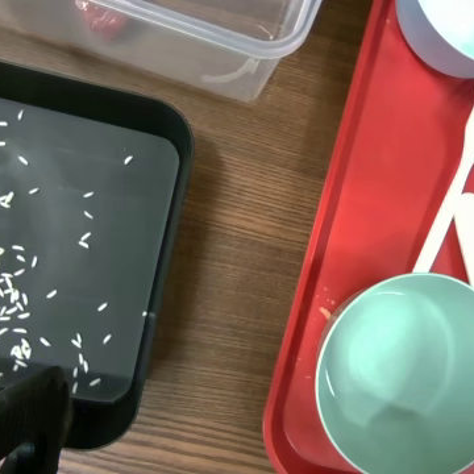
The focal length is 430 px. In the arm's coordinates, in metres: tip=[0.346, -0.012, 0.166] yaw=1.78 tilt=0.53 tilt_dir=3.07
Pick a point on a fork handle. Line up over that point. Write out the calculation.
Fork handle: pixel (447, 210)
Going straight down, the gripper lands at: (233, 304)
Offset right in the image ≈ 0.142 m
Offset up in the image ≈ 0.064 m
Image right, in the arm's axes = (cos(yaw), sin(yaw)) = (cos(1.78), sin(1.78)) = (-0.208, 0.978)
Image up, in the arm's axes = (-sin(yaw), cos(yaw)) = (-0.978, -0.208)
Move = offset right * image right + offset up * image up = 0.142 * (-0.208, 0.978) + 0.064 * (-0.978, -0.208) = (-0.092, 0.126) m
Goal = tip + move = (0.346, -0.012) + (-0.092, 0.126) = (0.254, 0.114) m
Distance to move = sqrt((-0.092)^2 + 0.126^2) = 0.156 m
Lined up before moving (within 0.02 m)? 0.156 >= 0.02, so no
